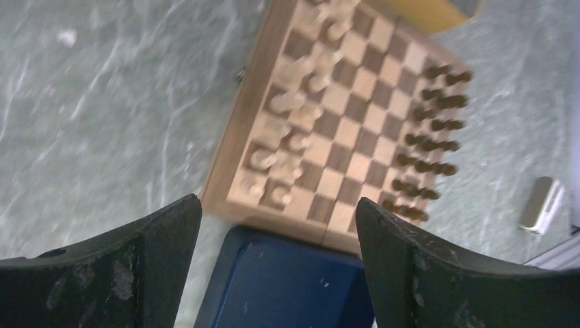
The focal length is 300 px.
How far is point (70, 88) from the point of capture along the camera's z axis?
256 mm

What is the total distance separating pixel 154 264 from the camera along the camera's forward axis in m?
0.099

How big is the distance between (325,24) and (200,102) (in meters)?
0.158

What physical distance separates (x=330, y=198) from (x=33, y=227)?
28.4 centimetres

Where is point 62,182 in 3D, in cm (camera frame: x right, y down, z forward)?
(-20.2, 1.4, 26.0)

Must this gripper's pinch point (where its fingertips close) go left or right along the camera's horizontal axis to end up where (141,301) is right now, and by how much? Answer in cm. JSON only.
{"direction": "left", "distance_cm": 4.0}

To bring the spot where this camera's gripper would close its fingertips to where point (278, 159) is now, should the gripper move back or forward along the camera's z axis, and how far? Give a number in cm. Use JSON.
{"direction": "forward", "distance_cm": 16.1}

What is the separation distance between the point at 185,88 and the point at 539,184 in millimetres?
622

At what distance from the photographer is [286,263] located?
35.2 cm

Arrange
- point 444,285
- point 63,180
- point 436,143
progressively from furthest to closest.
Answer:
1. point 436,143
2. point 63,180
3. point 444,285

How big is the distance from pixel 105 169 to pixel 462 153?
47.8 cm

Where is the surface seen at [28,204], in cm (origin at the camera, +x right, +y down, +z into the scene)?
(-22.5, 3.4, 25.2)

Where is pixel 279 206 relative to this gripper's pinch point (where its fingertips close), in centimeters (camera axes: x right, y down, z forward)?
(-0.4, 2.6, 16.6)

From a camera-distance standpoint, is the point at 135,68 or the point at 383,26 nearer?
the point at 135,68

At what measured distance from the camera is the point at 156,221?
0.344 ft

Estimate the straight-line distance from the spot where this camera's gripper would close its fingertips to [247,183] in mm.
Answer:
155

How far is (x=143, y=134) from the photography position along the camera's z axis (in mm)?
282

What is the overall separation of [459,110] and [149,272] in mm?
479

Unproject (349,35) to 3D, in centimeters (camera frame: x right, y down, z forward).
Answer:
(6.7, -14.6, 32.9)

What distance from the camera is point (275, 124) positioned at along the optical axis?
1.005 feet

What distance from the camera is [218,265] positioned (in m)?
0.309

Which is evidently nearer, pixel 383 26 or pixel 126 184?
pixel 126 184

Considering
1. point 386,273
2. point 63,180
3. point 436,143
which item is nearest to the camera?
point 386,273

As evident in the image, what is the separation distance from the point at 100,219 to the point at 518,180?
2.082 ft

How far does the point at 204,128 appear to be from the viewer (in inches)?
11.93

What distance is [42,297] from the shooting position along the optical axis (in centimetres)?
5.5
